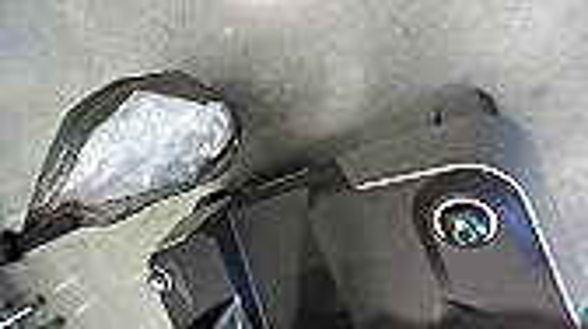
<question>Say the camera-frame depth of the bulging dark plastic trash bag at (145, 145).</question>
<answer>0.460 m</answer>
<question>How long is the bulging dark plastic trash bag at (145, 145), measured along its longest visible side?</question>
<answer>0.289 m</answer>
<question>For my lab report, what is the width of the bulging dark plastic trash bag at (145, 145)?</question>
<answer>0.179 m</answer>
